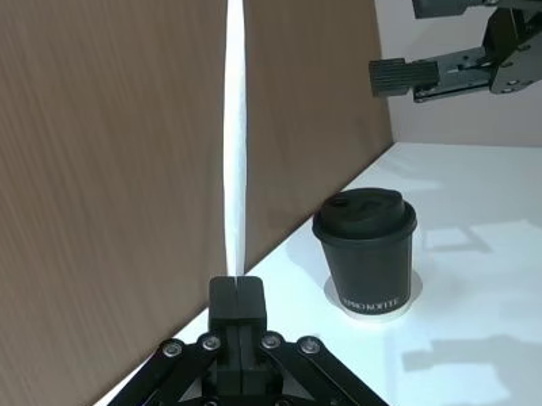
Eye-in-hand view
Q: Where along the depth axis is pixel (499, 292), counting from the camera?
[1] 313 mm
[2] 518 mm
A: [2] 518 mm
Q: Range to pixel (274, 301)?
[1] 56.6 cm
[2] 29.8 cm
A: [1] 56.6 cm
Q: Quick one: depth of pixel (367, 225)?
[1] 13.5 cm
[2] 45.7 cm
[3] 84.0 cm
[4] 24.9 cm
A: [2] 45.7 cm
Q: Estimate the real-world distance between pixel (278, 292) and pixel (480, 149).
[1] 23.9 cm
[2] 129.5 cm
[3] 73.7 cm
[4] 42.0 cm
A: [4] 42.0 cm
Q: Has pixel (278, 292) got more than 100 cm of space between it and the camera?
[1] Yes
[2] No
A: [2] No
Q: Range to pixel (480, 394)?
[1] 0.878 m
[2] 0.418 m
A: [2] 0.418 m
